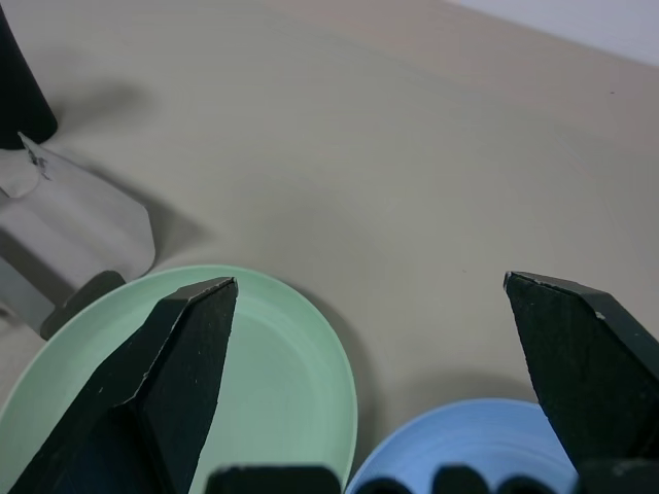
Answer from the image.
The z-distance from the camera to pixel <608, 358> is 0.068 meters.
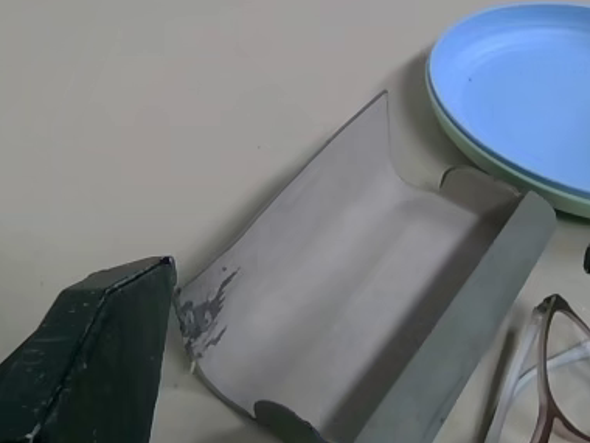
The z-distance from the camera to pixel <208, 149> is 0.321 meters.
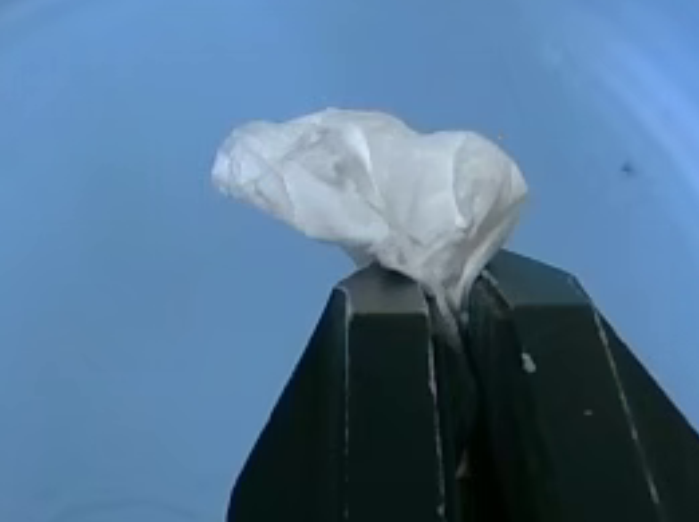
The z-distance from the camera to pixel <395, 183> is 0.095 meters.
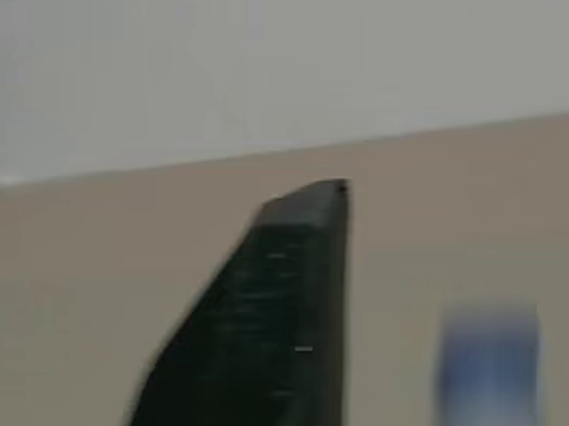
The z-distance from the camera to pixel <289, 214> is 0.084 meters.
